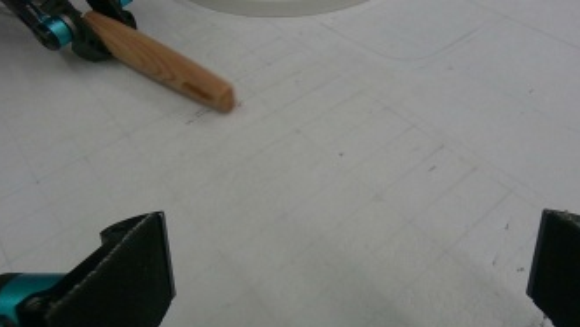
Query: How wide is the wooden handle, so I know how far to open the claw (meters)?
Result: 0.019 metres
